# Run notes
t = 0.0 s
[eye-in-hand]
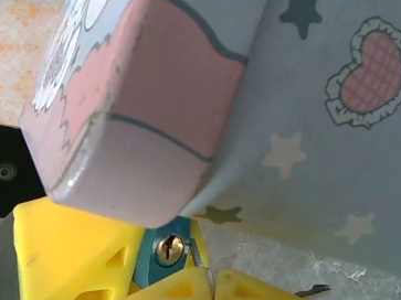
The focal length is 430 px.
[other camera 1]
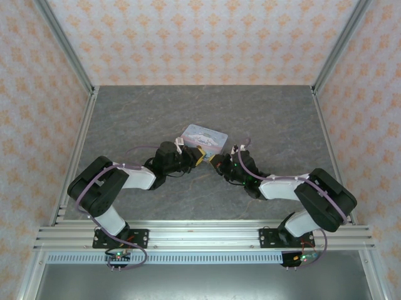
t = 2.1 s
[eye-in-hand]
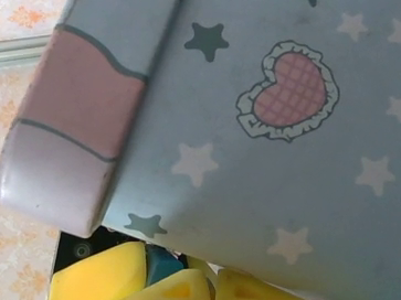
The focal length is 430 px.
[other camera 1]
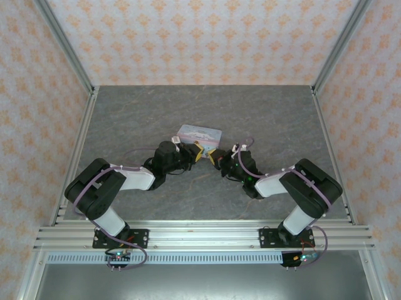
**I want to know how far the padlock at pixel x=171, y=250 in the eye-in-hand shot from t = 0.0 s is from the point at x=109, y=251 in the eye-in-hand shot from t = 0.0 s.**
About 1.6 centimetres

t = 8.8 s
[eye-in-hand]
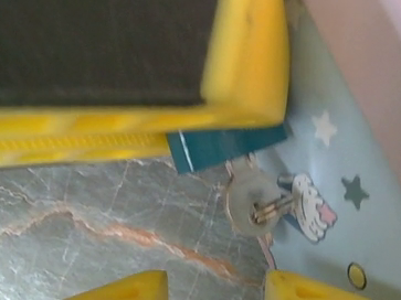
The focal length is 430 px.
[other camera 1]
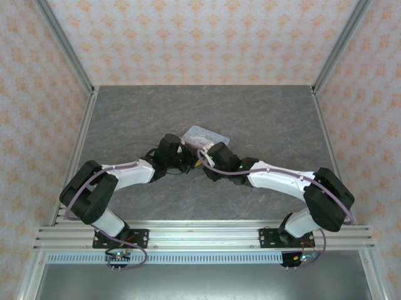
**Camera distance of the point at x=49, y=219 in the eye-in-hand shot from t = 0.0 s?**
About 11.7 centimetres

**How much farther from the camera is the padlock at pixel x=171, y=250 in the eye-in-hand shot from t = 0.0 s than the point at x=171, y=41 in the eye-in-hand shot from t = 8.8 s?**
6.2 centimetres

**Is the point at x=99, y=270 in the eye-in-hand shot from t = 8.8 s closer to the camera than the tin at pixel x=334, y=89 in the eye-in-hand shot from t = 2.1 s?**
No

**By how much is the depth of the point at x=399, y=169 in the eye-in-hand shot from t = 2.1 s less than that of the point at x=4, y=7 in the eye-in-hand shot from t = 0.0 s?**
67.3 centimetres

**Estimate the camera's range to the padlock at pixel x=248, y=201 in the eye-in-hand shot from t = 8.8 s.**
About 10.6 centimetres

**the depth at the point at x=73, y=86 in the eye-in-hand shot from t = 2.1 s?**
About 6.5 centimetres

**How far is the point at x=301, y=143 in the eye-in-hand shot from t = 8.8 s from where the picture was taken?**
About 9.2 centimetres

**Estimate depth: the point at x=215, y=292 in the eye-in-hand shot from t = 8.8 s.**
About 16.8 centimetres

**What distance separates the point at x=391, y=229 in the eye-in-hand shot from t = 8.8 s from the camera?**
About 7.5 centimetres

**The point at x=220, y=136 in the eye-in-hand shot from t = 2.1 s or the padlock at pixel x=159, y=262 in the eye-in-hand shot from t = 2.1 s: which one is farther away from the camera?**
The padlock at pixel x=159, y=262 in the eye-in-hand shot from t = 2.1 s

